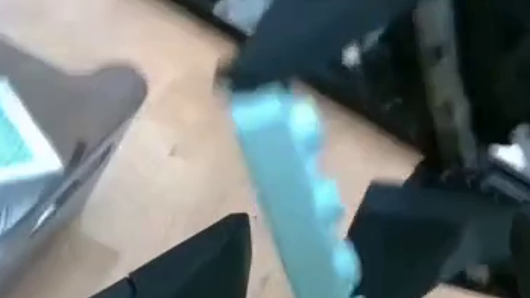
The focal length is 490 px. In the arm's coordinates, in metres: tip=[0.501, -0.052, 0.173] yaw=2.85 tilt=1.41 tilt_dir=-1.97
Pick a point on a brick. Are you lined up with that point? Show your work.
Brick: pixel (298, 228)
Where the gripper would land if lowered vertically: below the picture
Offset right in the picture ≈ -0.020 m
Offset up in the picture ≈ -0.013 m (measured parallel to the ground, though from here the point appears above the landing spot)
Picture right, in the arm's axes = (cos(yaw), sin(yaw)) = (cos(2.85), sin(2.85)) = (-0.958, 0.287)
Picture up, in the arm's axes = (-sin(yaw), cos(yaw)) = (-0.287, -0.958)
Move = offset right · picture right + offset up · picture up = -0.020 · (-0.958, 0.287) + (-0.013) · (-0.287, -0.958) = (0.023, 0.007) m
New position = tip + move = (0.501, -0.052) + (0.023, 0.007) = (0.524, -0.045) m
Length of the move = √(0.023² + 0.007²) = 0.024 m
Lined up (within 0.02 m)? 0.024 ≥ 0.02, so no
